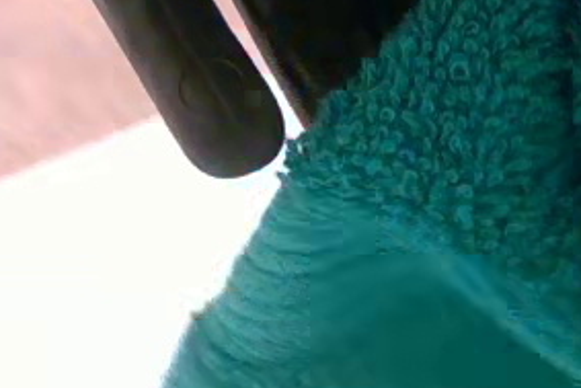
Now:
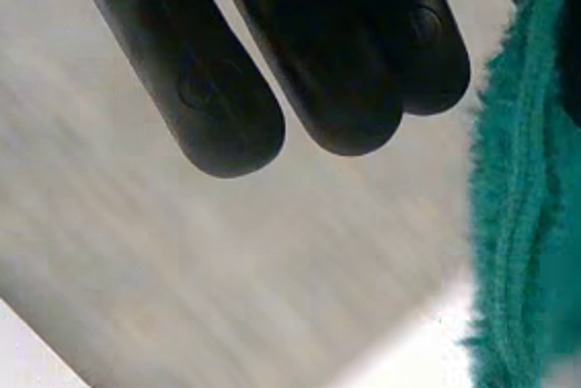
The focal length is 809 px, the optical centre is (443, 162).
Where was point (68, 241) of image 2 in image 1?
out of view
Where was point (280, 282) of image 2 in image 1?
out of view
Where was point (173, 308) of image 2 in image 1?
out of view
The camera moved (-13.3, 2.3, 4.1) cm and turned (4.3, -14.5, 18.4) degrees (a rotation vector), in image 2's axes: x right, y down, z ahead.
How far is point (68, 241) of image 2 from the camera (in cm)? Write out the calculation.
Match in image 1: out of view, so can't triangulate
Estimated depth ≈ 60.7 cm
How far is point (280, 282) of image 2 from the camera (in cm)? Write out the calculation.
Match in image 1: out of view, so can't triangulate
Estimated depth ≈ 63.3 cm
